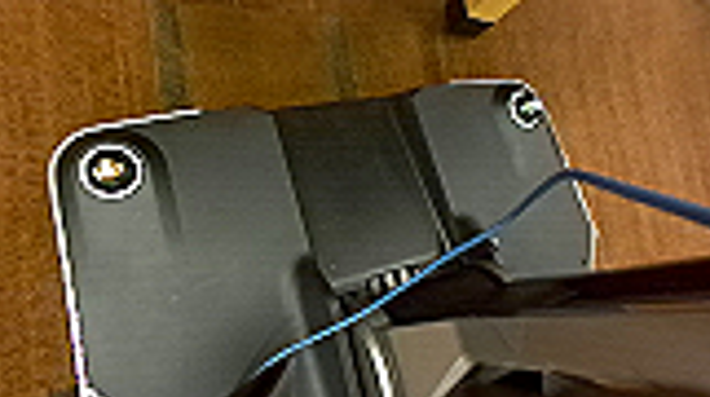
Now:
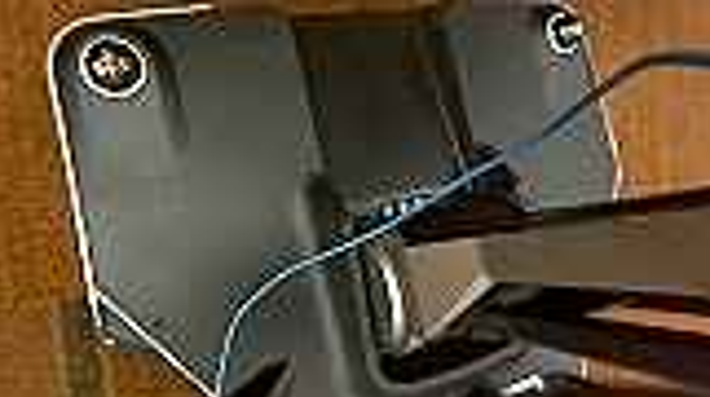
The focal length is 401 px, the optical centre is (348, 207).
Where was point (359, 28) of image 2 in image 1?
[338, 116]
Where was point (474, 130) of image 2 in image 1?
[451, 203]
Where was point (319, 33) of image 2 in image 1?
[301, 123]
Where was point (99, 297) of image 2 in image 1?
[90, 395]
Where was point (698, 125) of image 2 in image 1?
[669, 175]
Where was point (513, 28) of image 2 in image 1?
[478, 108]
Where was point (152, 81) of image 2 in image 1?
[147, 181]
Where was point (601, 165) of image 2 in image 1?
[575, 226]
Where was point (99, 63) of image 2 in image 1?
[97, 169]
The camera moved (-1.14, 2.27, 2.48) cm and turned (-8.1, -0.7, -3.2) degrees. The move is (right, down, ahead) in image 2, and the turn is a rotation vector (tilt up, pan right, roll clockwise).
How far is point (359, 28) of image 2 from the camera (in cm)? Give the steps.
Same point in image 1: (338, 116)
Lens distortion: small
Corrected for the turn = (338, 116) rotated by (8.1, 0.7, 3.2) degrees = (350, 54)
Disparity in y = 54 - 28 = 26 px
Pixels from centre = 54 - 207 = -153 px
Depth = (focal length * move down - pixels from centre * move ahead) / disparity = (401 * 2.27 - (-153) * 2.48) / 26 = (910.27 - (-379.44)) / 26 = 1289.71 / 26 = 49.6 cm
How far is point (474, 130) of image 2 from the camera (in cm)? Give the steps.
Same point in image 1: (451, 203)
Lens distortion: small
Corrected for the turn = (451, 203) rotated by (8.1, 0.7, 3.2) degrees = (459, 152)
Disparity in y = 152 - 130 = 22 px
Pixels from centre = 152 - 207 = -55 px
Depth = (focal length * move down - pixels from centre * move ahead) / disparity = (401 * 2.27 - (-55) * 2.48) / 22 = (910.27 - (-136.4)) / 22 = 1046.67 / 22 = 47.6 cm
